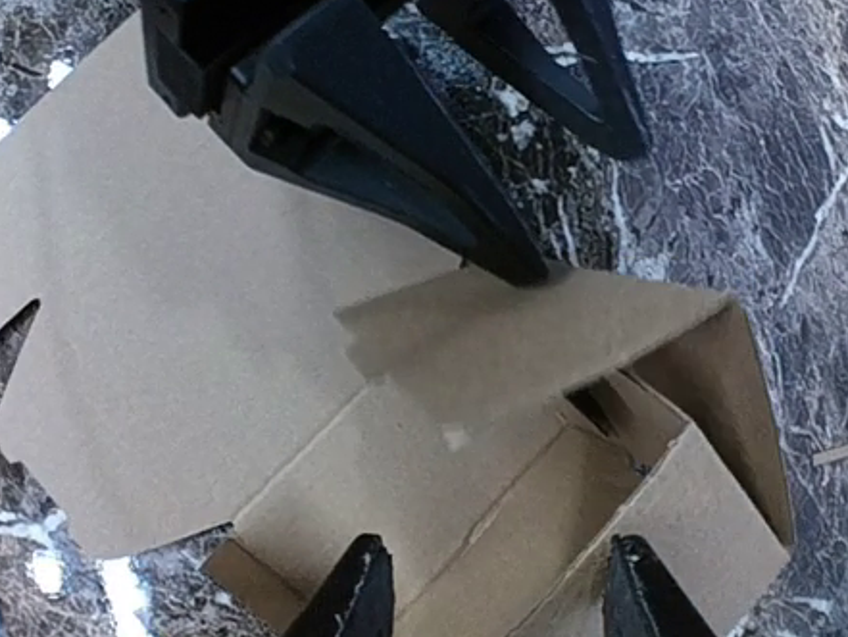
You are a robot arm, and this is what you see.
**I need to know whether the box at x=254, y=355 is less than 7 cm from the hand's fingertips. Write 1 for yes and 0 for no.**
0

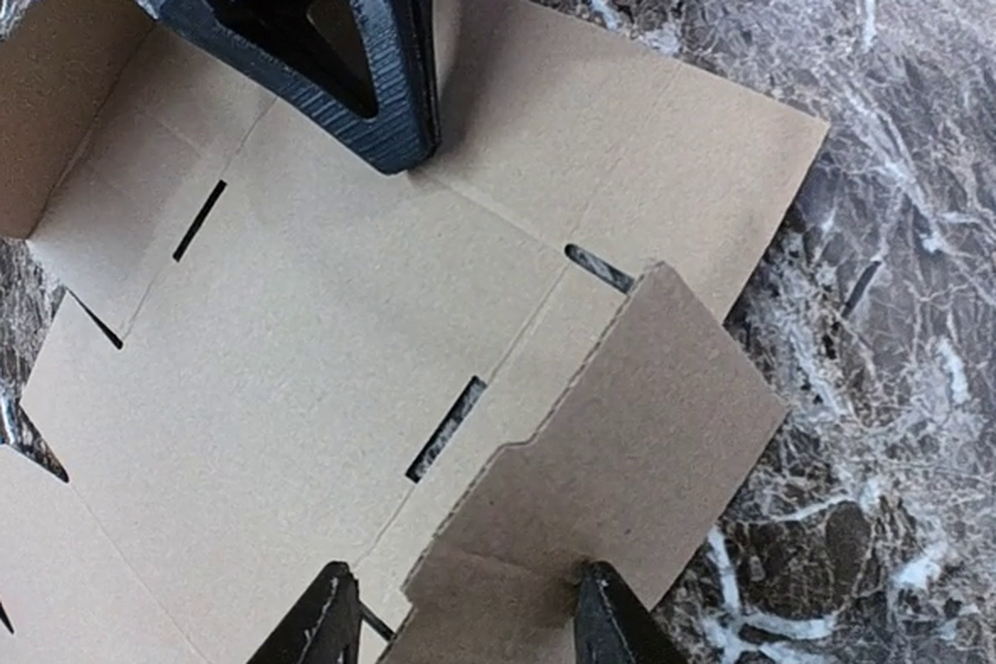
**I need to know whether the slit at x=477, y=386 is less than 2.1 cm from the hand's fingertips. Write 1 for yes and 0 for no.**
0

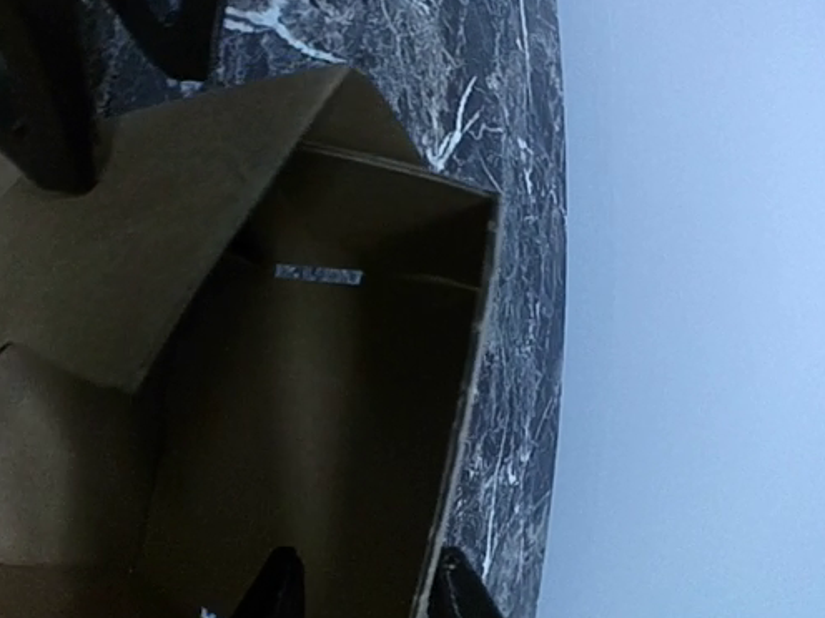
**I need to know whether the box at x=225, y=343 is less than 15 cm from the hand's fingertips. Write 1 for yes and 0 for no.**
1

